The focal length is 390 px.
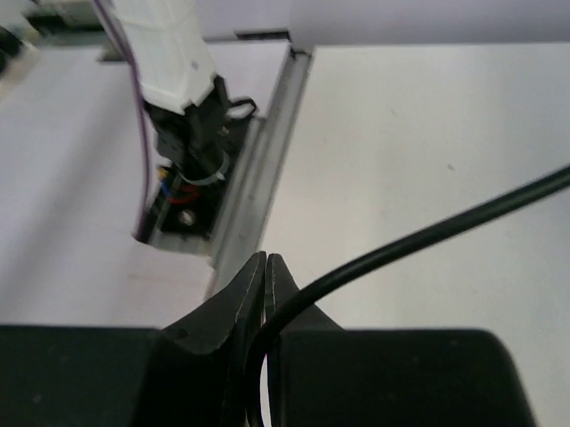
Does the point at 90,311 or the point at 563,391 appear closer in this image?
the point at 563,391

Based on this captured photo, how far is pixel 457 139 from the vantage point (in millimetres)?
490

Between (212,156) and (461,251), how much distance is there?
11.78 inches

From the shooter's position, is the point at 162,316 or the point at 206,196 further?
the point at 206,196

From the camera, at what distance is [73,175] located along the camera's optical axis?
57.4 cm

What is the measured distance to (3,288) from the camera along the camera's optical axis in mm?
477

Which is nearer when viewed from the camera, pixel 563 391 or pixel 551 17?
pixel 563 391

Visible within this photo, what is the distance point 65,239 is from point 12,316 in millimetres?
108

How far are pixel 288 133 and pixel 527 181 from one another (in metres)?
0.304

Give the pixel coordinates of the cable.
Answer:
(432, 236)

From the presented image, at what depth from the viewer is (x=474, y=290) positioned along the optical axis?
1.247ft

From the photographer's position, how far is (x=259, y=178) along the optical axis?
0.519 m

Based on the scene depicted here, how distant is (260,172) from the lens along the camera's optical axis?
524 mm

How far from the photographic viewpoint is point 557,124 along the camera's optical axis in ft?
1.568

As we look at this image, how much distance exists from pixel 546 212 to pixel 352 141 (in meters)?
0.237

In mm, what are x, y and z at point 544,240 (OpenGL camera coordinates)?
(267, -28, -397)

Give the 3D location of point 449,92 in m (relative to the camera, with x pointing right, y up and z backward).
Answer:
(0.229, 0.168, -0.541)

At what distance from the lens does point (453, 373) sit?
32 millimetres
